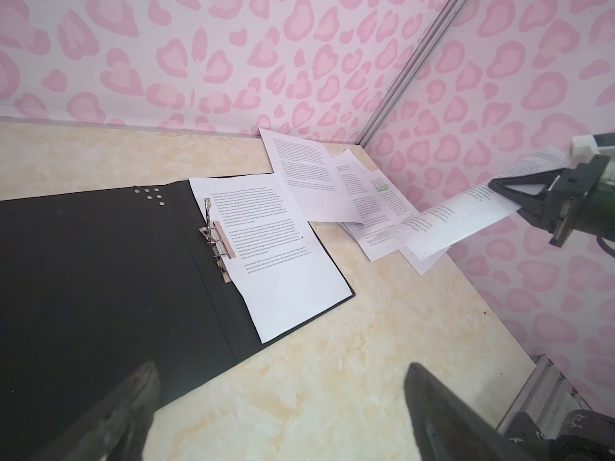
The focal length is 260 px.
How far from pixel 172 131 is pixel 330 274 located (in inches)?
16.94

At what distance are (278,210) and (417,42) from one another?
2.017 ft

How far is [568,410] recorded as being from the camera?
1.925ft

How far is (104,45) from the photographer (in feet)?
1.269

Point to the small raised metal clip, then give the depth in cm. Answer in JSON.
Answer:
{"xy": [217, 247], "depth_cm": 40.9}

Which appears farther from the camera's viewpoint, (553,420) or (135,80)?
(553,420)

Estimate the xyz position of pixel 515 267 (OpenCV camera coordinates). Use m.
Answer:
(0.507, 0.085, 0.698)

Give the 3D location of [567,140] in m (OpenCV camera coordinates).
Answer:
(0.540, -0.177, 0.605)

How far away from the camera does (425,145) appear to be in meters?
0.812

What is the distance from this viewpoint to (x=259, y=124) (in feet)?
2.185

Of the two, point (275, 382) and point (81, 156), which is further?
point (81, 156)

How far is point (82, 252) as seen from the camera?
30.8 centimetres

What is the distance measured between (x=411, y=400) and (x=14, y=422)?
1.110ft

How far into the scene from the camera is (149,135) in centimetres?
48.3

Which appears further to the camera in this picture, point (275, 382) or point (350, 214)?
point (350, 214)

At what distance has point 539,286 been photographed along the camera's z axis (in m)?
0.670

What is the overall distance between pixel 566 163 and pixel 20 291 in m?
0.714

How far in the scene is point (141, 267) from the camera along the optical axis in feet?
1.092
